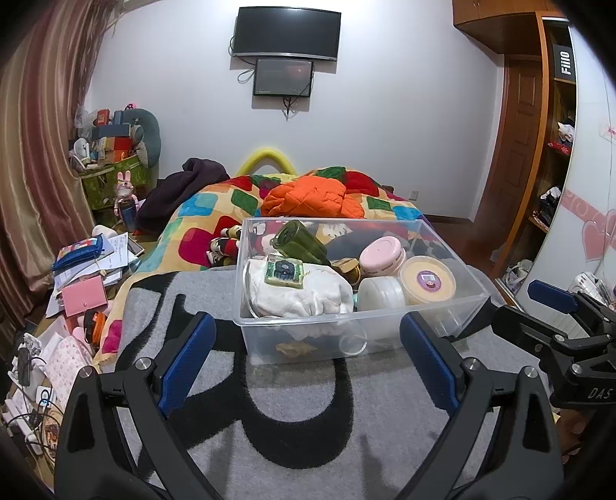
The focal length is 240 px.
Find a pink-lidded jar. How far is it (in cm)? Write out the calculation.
Pixel: (382, 251)
Opposite edges: (358, 258), (406, 254)
Size in the image = √((406 − 358)² + (258 − 254)²) = 48 px
Actual size ≈ 6.3 cm
Distance from the camera = focal length × actual size ÷ size in the image = 240 × 6.3 ÷ 48 = 31.5 cm
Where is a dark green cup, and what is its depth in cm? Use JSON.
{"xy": [300, 242], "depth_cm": 25.6}
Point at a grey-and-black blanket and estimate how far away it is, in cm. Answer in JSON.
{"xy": [308, 415], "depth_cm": 16.2}
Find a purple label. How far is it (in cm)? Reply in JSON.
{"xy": [427, 279], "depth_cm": 22.3}
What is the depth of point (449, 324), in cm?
22.0
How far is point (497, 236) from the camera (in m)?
1.740
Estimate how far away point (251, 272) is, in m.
0.227
